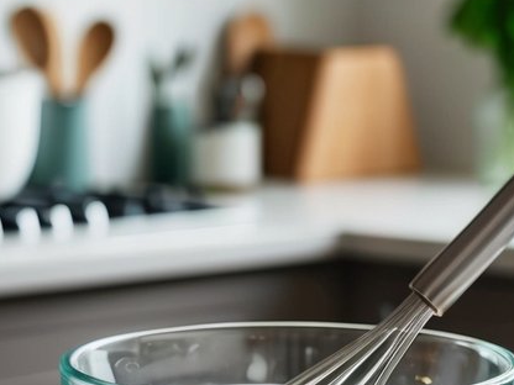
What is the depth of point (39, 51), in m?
3.125
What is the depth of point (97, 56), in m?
3.145
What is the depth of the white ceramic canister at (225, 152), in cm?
320.7
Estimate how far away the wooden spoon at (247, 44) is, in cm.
347.9
